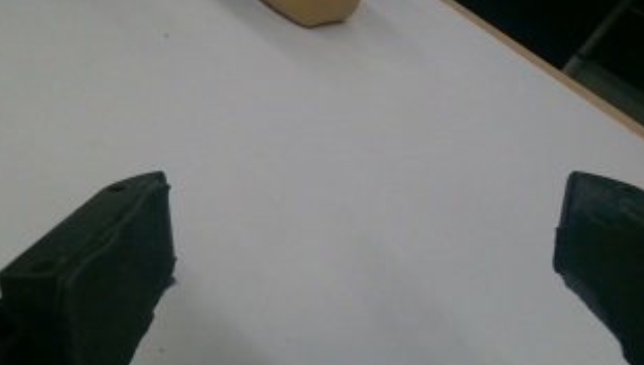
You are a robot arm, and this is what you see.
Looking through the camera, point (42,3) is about 8.3 inches away.
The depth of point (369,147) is 8.6 inches.
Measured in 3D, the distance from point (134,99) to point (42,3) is 3.1 inches.
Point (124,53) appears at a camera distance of 8.1 inches.
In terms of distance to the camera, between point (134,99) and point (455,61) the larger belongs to point (455,61).
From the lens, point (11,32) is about 7.4 inches away.
